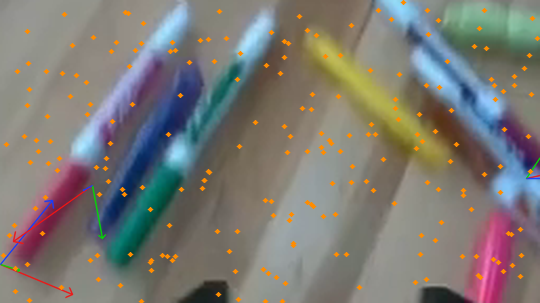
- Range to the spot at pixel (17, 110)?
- roughly 29.3 cm
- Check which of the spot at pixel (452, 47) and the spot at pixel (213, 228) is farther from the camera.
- the spot at pixel (452, 47)
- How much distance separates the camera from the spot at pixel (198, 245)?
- roughly 28.0 cm
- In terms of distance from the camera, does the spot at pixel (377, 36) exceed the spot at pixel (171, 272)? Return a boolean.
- true
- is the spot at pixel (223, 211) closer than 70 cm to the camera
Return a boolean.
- true
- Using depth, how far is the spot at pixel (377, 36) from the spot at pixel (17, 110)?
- roughly 17.0 cm
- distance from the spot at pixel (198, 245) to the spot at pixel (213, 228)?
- roughly 1.0 cm
